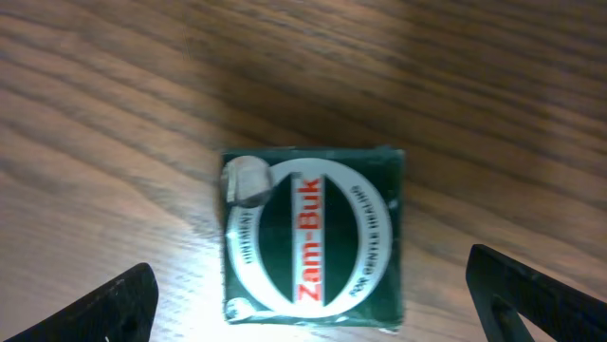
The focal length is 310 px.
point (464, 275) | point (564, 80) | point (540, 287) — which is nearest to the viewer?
point (540, 287)

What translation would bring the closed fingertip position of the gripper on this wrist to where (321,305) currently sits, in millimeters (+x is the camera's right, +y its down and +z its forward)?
(8, 12, 10)

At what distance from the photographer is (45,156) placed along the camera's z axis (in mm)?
134

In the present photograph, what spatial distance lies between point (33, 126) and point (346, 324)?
15.3 centimetres

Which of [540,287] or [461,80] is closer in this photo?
[540,287]

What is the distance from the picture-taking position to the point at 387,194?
0.10 meters

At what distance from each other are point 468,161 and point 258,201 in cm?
8.4

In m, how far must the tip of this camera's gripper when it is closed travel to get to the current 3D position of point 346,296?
0.02

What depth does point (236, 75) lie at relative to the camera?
126 millimetres

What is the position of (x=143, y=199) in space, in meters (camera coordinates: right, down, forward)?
(-0.068, 0.013, 0.133)

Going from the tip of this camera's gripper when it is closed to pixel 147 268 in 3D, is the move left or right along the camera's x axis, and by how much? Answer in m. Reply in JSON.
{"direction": "left", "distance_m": 0.044}

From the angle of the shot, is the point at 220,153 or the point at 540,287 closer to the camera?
the point at 540,287

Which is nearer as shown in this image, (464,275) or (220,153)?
(464,275)

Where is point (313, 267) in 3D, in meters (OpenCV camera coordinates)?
(0.004, 0.033, 0.104)

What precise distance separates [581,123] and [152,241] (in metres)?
0.18

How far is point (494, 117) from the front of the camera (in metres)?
0.12

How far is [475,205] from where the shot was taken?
0.12 metres

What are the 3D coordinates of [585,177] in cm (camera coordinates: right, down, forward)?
(11.2, 0.3, 12.0)

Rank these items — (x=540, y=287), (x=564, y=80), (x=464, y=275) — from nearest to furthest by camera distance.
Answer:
(x=540, y=287) < (x=464, y=275) < (x=564, y=80)

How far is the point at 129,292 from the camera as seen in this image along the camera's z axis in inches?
3.06

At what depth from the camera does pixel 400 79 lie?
0.12 meters

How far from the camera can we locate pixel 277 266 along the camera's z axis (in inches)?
4.13

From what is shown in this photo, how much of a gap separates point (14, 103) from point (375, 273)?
16.5cm

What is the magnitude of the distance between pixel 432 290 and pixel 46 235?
170 mm

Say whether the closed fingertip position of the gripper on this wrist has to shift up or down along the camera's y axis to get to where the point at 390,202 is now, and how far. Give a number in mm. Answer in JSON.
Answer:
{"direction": "up", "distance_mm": 24}

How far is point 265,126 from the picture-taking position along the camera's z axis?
4.98 inches

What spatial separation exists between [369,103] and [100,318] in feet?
0.36
